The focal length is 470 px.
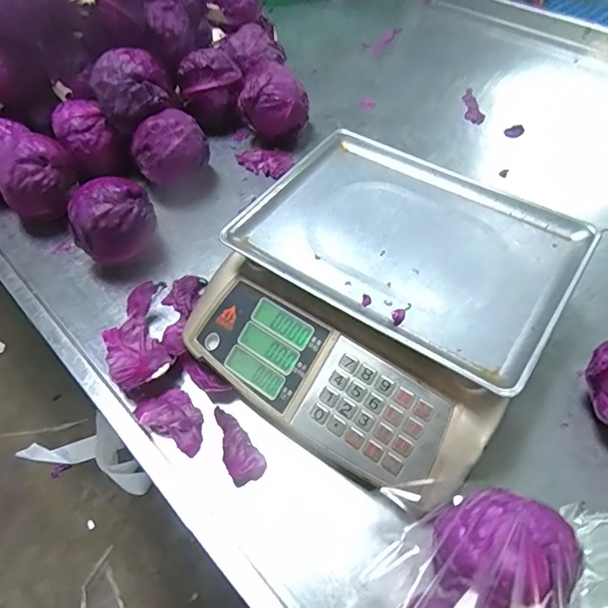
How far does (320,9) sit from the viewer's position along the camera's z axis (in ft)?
3.409

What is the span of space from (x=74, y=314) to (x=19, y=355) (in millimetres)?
1104

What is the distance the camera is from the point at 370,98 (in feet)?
2.808

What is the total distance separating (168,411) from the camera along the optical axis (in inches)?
20.21

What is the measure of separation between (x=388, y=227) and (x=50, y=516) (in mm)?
1228

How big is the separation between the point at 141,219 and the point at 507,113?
62.9 cm

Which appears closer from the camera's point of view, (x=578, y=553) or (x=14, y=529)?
(x=578, y=553)

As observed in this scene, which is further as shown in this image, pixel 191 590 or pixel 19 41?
pixel 191 590

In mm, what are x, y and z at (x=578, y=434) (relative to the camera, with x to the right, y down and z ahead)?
(288, 137, 494)

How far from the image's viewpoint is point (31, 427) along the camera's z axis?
4.531 feet

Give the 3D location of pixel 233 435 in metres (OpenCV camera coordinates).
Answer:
(-0.076, 0.140, 0.500)

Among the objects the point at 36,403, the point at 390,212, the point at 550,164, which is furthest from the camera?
the point at 36,403

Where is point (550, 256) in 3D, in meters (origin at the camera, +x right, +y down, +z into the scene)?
(0.258, -0.050, 0.490)

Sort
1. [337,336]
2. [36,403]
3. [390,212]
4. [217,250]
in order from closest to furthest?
[337,336] → [390,212] → [217,250] → [36,403]

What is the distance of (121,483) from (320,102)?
1.052 m

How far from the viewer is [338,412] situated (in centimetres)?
46.5

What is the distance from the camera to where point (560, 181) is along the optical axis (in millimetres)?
713

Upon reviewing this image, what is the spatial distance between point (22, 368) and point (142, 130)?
1167mm

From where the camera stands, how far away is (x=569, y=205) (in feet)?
2.251

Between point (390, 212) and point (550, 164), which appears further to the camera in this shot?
point (550, 164)

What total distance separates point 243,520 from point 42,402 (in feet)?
3.965

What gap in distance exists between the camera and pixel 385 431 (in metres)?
0.446

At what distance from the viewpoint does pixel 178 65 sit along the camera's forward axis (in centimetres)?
75.0
